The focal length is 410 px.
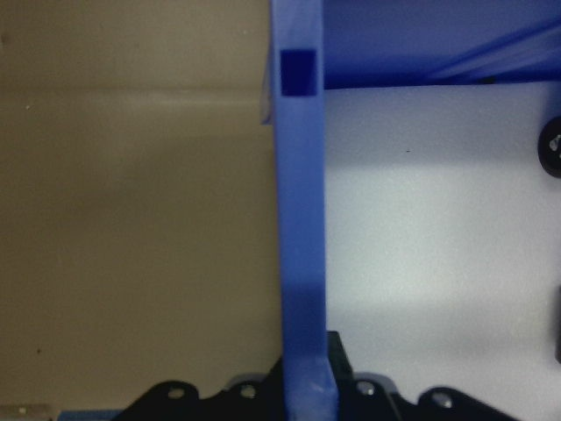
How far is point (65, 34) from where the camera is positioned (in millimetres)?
274

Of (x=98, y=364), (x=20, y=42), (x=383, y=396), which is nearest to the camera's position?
(x=383, y=396)

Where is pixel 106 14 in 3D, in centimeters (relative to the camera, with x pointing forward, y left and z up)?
(27.2, 12.0, 13.2)

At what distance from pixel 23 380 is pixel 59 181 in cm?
16.1

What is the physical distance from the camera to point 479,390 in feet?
0.833

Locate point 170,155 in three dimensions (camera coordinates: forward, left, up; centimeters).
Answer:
(29.0, 8.1, 3.9)

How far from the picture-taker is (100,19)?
0.895 feet

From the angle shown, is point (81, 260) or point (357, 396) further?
point (81, 260)

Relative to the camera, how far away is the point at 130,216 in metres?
0.295

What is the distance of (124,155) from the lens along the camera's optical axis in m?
0.288

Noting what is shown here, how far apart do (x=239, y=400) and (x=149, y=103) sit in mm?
229

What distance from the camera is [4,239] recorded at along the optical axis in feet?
0.966

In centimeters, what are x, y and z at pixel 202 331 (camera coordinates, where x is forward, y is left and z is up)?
(31.3, 6.3, -9.4)

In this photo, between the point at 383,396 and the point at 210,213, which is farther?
the point at 210,213

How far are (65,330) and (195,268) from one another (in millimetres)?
111

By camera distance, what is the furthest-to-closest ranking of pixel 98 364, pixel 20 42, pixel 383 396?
pixel 98 364 > pixel 20 42 > pixel 383 396

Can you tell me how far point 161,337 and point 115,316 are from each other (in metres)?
0.038

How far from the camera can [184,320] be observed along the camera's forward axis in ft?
1.020

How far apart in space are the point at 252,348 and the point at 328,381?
0.226 m

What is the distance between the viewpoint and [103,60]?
0.278 m

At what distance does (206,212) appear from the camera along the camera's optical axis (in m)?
0.297

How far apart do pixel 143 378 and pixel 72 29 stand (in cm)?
26.0
